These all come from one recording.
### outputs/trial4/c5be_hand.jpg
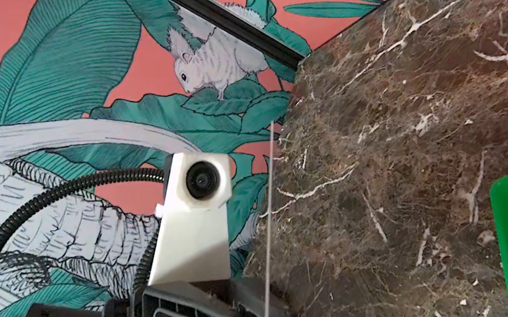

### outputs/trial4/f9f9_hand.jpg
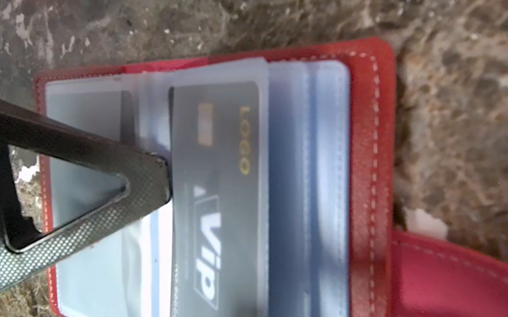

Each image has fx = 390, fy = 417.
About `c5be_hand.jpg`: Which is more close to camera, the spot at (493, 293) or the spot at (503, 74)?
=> spot at (493, 293)
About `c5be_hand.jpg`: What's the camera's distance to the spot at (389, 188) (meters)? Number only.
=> 0.491
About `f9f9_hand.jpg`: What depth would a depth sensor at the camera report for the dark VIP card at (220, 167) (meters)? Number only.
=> 0.109
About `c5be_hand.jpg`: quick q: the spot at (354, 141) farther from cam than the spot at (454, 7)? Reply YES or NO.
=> YES
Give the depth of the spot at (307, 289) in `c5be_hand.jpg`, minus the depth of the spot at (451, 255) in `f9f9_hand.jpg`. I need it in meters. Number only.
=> 0.490
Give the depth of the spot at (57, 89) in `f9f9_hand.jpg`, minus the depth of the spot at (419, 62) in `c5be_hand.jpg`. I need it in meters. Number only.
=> -0.361
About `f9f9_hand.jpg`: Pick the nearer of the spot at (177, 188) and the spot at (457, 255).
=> spot at (457, 255)
